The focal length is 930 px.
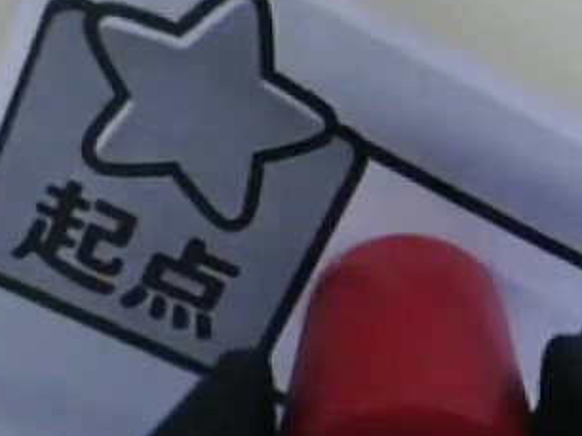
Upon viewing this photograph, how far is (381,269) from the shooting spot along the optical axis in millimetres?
140

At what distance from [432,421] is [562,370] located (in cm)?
1.6

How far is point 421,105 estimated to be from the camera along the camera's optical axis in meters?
0.143

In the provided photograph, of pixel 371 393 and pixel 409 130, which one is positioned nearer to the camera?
pixel 371 393

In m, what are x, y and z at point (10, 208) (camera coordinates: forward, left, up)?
(0.156, 0.045, 0.002)

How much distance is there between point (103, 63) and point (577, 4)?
0.238 ft

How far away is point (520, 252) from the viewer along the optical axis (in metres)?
0.149

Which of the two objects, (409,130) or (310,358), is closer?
(310,358)

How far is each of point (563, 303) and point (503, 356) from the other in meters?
0.034

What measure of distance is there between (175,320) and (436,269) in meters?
0.046

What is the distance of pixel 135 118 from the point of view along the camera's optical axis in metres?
0.149

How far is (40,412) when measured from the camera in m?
0.167

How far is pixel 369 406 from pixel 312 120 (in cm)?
5.7

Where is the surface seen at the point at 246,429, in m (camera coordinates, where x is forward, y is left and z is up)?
(0.100, 0.005, -0.022)

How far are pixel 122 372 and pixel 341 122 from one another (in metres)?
0.057

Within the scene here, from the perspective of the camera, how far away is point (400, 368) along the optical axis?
0.109 meters

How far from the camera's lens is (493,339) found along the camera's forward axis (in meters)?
0.125

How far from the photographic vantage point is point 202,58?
0.145m

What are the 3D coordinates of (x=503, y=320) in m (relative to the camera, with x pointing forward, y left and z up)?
(0.140, -0.032, -0.016)

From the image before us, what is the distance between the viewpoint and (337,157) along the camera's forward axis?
0.147m
